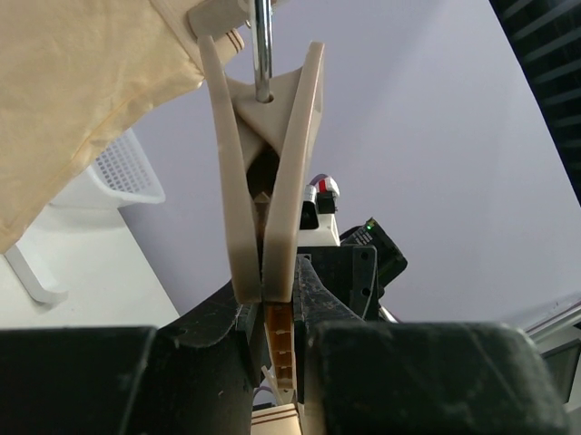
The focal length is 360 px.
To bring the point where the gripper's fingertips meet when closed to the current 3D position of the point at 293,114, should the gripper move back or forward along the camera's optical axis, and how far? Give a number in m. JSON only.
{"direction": "back", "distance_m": 0.051}

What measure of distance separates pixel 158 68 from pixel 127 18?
29mm

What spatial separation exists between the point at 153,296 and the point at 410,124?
672mm

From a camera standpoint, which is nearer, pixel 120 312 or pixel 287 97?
pixel 287 97

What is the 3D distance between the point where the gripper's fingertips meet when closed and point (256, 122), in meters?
0.07

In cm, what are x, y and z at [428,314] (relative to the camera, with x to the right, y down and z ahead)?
(32.4, 21.8, 84.3)

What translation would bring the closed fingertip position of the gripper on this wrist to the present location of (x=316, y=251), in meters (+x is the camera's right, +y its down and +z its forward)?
(0.027, 0.010, 0.177)

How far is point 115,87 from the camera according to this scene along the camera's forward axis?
208 millimetres

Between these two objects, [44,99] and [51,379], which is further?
[44,99]

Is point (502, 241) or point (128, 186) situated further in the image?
point (502, 241)

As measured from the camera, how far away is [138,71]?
8.23 inches

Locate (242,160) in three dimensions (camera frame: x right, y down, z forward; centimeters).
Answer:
(-1.3, -1.5, 8.9)

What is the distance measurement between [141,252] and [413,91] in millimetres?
703

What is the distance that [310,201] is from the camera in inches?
12.94

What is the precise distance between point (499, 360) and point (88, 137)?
242 mm

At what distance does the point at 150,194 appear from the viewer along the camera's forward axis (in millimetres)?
754

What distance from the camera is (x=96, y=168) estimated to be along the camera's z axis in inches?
29.48

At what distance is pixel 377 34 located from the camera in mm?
788

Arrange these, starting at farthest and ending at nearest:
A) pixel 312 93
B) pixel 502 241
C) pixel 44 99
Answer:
pixel 502 241 > pixel 44 99 > pixel 312 93

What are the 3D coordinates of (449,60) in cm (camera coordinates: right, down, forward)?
(35.4, -36.7, 79.5)

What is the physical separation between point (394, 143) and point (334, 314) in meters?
0.78

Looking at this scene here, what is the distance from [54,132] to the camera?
209 millimetres

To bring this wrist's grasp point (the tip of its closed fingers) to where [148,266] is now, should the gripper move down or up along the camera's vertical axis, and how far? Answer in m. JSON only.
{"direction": "down", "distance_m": 0.079}

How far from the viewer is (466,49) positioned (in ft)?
2.60

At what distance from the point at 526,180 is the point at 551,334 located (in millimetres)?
367

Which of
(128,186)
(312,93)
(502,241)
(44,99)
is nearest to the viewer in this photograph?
(312,93)

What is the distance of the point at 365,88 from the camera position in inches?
31.40
